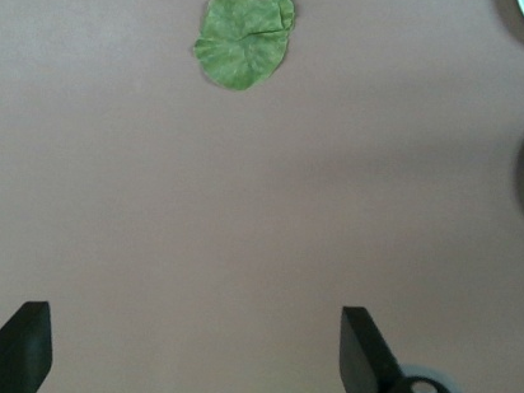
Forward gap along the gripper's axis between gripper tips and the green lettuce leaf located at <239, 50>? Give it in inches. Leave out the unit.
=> 16.8
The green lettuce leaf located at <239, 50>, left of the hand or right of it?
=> right
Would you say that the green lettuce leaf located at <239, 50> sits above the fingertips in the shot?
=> yes
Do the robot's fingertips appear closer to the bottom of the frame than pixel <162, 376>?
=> no
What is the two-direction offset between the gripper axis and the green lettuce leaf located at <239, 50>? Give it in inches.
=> 0.9 to the right and 5.3 up
